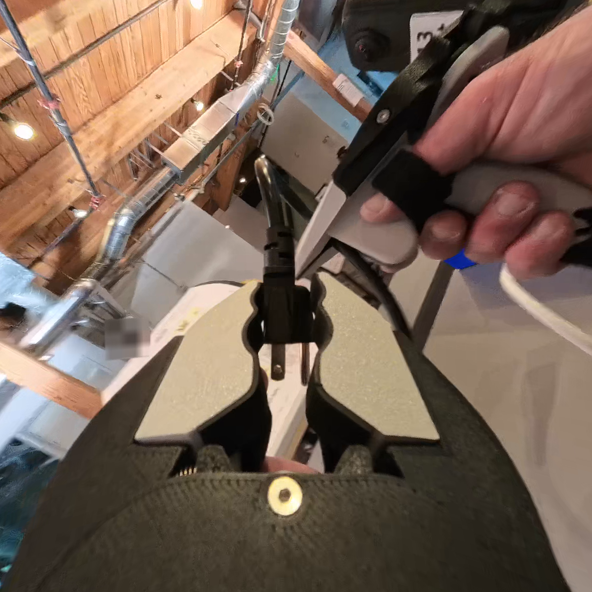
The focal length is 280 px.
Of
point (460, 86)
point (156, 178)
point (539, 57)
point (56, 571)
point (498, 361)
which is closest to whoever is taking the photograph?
point (56, 571)

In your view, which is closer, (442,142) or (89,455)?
(89,455)

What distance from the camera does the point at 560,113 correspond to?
0.359ft

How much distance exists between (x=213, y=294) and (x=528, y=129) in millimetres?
462

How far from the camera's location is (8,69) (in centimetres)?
182.9

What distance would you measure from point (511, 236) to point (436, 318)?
0.383 m

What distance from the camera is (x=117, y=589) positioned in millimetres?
37

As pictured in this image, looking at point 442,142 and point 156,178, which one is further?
point 156,178

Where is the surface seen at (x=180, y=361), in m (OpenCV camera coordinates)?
(-0.034, 0.020, 0.079)

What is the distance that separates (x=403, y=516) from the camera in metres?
0.046

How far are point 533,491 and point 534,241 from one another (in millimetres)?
246

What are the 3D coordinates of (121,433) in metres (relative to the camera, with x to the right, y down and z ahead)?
(-0.040, 0.032, 0.060)

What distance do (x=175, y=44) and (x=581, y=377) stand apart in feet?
14.149

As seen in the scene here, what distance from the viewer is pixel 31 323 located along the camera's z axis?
97.52 inches

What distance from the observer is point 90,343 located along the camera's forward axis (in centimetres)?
326.1

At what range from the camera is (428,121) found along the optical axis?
0.468ft

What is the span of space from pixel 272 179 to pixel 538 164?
121 millimetres

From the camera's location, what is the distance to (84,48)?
7.068 feet

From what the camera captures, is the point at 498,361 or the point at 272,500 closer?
the point at 272,500

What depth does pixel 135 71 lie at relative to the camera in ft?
9.223

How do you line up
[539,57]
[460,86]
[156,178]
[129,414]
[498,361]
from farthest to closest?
[156,178]
[498,361]
[460,86]
[539,57]
[129,414]

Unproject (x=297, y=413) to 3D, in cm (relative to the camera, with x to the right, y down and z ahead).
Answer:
(0.0, 13.3, 30.6)

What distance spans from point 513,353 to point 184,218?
5.099 m
